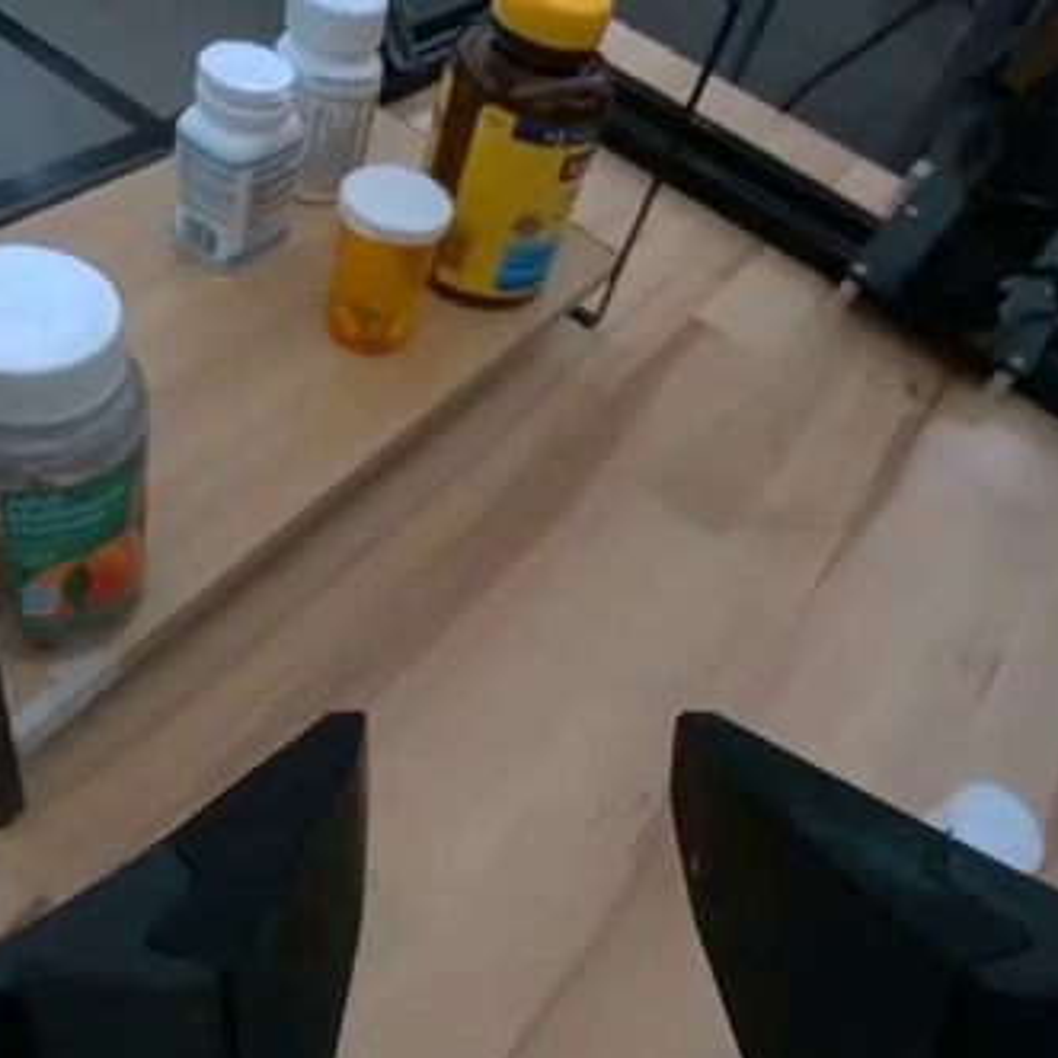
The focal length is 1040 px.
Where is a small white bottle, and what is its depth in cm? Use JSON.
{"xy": [234, 129], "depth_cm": 41.8}
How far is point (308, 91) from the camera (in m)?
0.467
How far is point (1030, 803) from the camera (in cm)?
45.0
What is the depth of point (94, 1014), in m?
0.040
